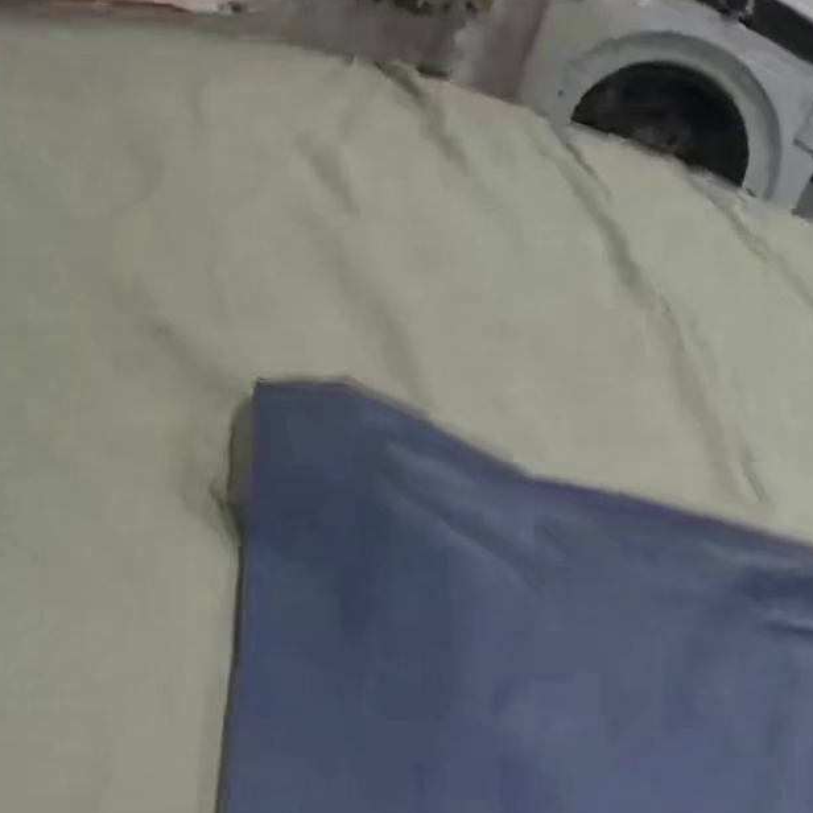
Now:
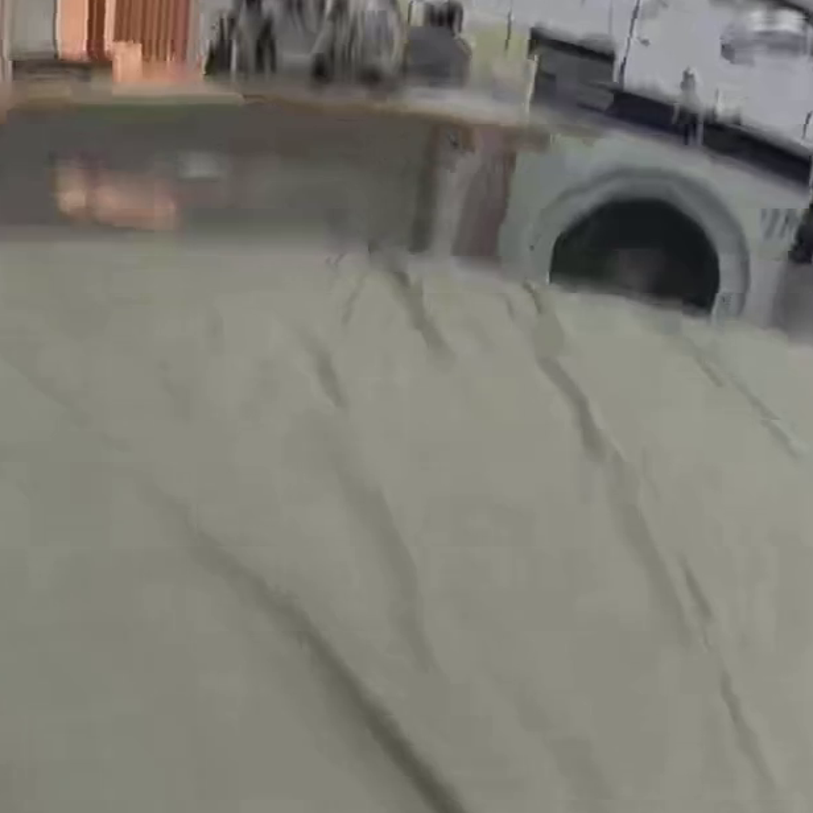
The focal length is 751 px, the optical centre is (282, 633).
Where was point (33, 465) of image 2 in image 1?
out of view
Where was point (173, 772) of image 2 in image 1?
[93, 611]
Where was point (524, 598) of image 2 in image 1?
[556, 433]
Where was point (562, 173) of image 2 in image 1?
[597, 26]
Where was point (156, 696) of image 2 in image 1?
[79, 508]
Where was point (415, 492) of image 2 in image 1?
[427, 298]
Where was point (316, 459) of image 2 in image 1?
[308, 249]
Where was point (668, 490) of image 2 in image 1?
[712, 344]
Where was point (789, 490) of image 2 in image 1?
out of view
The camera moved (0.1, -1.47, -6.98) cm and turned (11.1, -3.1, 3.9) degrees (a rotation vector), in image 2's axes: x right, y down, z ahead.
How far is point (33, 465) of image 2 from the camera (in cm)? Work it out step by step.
In image 1: out of view, so can't triangulate
Depth ≈ 36.9 cm
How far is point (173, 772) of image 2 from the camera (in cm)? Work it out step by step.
In image 1: (93, 611)
Lens distortion: small
Corrected for the turn = (93, 611) rotated by (-11.1, 3.1, -3.9) degrees = (137, 769)
Shift in x = 137 - 173 = -36 px
Pixels from centre = 137 - 282 = -145 px
Depth = (focal length · move right - pixels from centre · move ahead) / shift = (751 · 0.1 - (-145) · (-6.98)) / (-36) = (75.1 - 1012.1) / (-36) = -937 / (-36) = 26.0 cm
